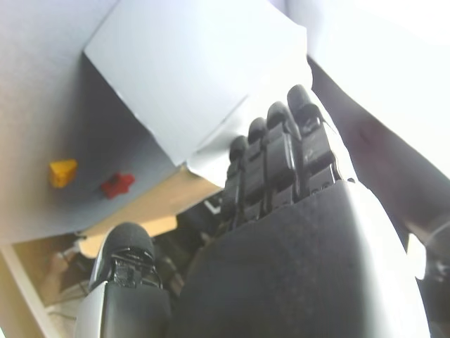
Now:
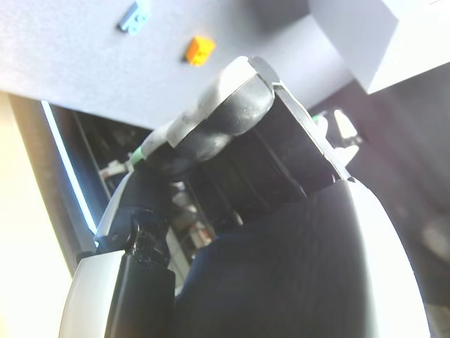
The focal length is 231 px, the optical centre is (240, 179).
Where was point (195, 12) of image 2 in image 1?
[36, 149]
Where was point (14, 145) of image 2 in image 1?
out of view
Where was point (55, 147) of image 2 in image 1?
out of view
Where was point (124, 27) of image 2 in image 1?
out of view
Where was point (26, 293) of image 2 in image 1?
out of view
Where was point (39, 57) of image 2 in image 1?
out of view
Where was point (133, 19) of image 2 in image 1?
out of view
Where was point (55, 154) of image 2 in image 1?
out of view
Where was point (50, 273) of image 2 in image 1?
out of view
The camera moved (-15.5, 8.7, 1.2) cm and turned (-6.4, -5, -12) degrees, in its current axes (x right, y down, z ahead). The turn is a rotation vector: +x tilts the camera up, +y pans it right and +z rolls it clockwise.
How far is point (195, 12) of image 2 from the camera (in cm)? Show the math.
Same point in image 1: (36, 149)
Lens distortion: small
With the camera's turn undone = (36, 149) rotated by (6.4, 5, 12) degrees = (77, 87)
Parallax in x = 77 − 195 = -118 px
Pixels from centre = 77 − 240 = -163 px
Depth = (focal length × move right − pixels from centre × move ahead) ÷ parallax = (231 × (-15.5) − (-163) × 1.2) ÷ (-118) = (-3580.5 − (-195.6)) ÷ (-118) = -3384.9 ÷ (-118) = 28.7 cm
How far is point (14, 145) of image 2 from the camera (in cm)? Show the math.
Same point in image 1: out of view, so can't triangulate
Depth ≈ 44.5 cm
